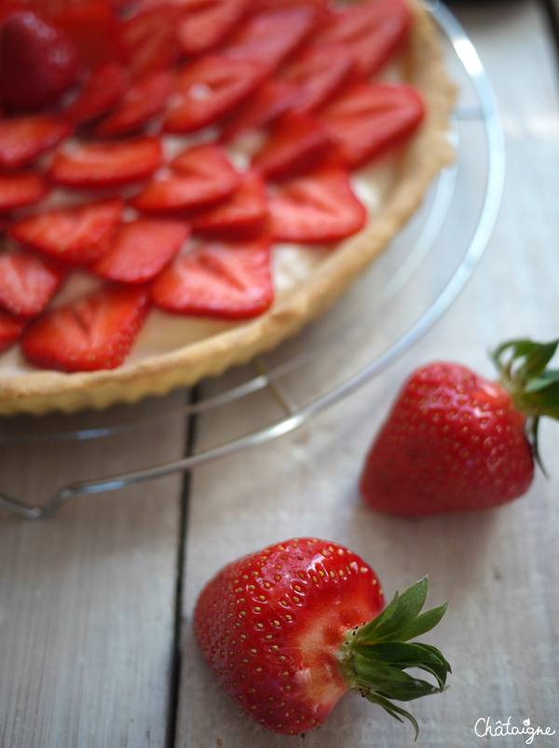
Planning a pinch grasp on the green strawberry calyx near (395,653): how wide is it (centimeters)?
Approx. 2.6 cm.
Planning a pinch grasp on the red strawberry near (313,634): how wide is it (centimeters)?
Approx. 3.9 cm.
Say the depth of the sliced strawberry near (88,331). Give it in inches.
Approx. 9.9 in.
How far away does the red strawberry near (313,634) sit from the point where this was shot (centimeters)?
Approx. 20.4 cm.
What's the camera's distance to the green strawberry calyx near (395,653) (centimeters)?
Approx. 19.7 cm.
